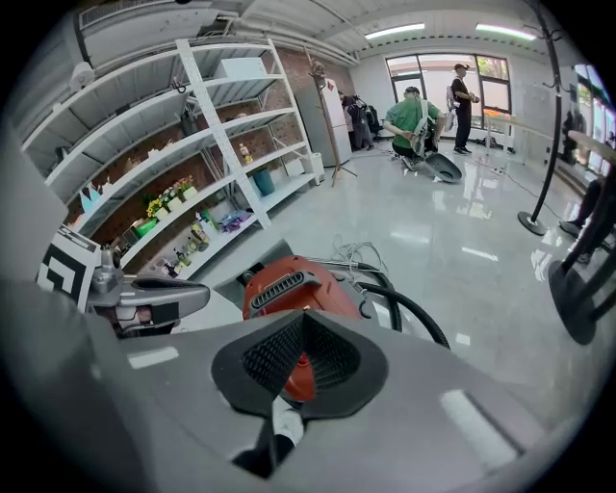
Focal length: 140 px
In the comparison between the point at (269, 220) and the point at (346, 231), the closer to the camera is the point at (346, 231).
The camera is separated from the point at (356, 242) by 90.6 cm.
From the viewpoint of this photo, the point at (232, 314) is 77.5 cm away.
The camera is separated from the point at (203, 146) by 117.9 cm.
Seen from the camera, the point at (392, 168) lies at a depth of 168.6 cm.
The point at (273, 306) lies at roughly 24.6 cm from the camera.
